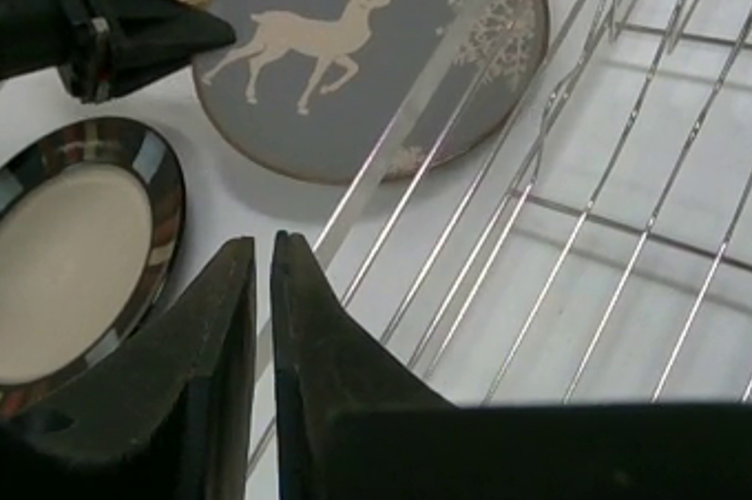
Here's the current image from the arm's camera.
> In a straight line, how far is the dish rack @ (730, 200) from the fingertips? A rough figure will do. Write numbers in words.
three hundred twelve millimetres
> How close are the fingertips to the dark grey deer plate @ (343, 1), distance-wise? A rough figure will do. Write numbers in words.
four hundred forty-two millimetres
